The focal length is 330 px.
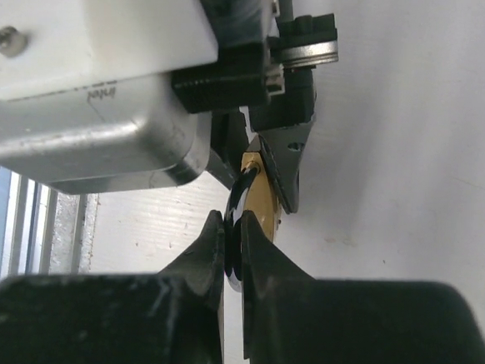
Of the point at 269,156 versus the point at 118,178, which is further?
the point at 269,156

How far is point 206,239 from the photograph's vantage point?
104 mm

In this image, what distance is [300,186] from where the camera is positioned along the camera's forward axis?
22.9 cm

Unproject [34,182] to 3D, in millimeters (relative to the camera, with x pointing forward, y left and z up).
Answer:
(278, 181, -1)

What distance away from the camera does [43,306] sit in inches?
1.26

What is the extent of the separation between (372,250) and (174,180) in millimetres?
192

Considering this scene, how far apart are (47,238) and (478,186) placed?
0.33 metres

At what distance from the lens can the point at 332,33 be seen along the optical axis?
91 mm

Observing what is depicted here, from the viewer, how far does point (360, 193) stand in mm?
222

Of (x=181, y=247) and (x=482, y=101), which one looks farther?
(x=181, y=247)

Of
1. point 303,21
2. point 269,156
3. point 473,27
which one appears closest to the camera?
point 303,21

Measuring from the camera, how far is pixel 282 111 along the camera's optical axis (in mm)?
103

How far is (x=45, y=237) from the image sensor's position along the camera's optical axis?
0.919 ft

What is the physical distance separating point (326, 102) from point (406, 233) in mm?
103

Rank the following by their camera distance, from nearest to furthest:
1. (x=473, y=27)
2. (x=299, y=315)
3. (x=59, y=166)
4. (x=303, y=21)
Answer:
1. (x=299, y=315)
2. (x=59, y=166)
3. (x=303, y=21)
4. (x=473, y=27)

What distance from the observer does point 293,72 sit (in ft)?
0.31

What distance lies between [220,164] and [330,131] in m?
0.10

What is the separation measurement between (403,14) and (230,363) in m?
0.28

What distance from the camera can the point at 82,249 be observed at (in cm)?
27.3

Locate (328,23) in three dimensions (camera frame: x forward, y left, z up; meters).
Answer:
(0.091, -0.025, 0.045)

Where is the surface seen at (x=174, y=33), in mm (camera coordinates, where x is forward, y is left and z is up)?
(49, 10, 23)

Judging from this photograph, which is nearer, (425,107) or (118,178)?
(118,178)

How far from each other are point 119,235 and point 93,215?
30 mm
